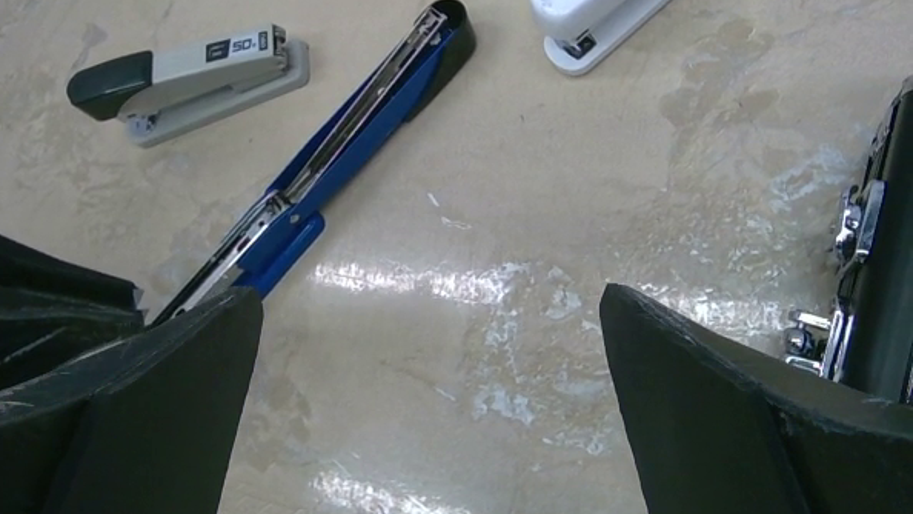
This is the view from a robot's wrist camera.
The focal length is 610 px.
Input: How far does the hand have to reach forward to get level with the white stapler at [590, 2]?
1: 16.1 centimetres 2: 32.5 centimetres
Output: 1
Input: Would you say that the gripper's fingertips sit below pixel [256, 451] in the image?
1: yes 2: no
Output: 2
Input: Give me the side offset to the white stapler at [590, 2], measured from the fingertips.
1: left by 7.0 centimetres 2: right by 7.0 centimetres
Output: 2
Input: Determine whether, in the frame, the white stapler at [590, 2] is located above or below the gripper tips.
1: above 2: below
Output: 1
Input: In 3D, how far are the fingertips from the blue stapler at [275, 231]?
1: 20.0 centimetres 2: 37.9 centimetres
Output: 1
